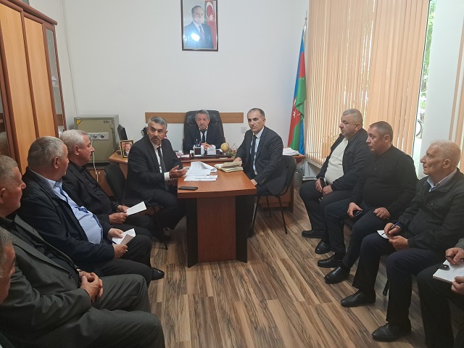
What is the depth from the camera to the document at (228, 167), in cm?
370.6
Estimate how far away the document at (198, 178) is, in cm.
340.7
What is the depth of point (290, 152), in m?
4.388
